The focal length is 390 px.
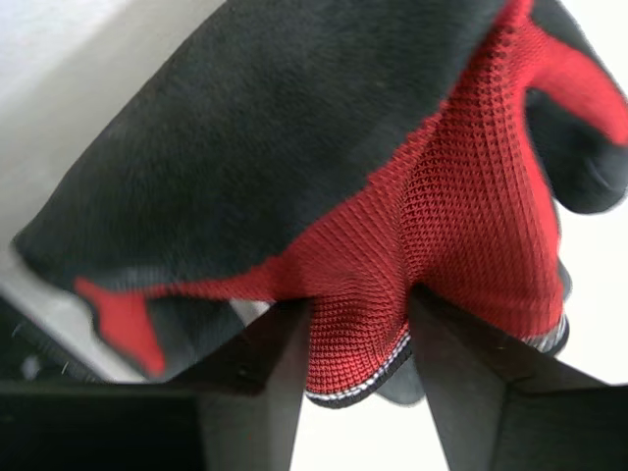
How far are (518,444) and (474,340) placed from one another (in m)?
0.019

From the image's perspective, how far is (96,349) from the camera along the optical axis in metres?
0.116

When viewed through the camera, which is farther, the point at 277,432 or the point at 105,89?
the point at 105,89

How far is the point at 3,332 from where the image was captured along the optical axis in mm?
106

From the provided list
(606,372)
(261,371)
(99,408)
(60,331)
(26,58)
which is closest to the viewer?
(99,408)

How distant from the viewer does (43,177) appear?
0.307 ft

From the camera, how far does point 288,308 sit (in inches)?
3.41

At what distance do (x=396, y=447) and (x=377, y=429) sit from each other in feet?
0.056

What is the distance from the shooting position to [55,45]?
83 mm

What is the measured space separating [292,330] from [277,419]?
0.056 feet

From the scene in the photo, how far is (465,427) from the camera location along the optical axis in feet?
0.231

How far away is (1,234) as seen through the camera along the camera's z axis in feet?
0.320

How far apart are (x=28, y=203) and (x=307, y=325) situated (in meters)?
0.076

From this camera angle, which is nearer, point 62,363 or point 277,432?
point 277,432

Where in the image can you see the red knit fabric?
[442,217]

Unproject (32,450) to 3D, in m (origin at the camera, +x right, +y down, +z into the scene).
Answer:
(-0.026, 0.020, 0.036)

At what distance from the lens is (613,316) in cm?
15.0

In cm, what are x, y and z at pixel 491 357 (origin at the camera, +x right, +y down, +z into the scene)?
(2.9, 2.0, 6.4)
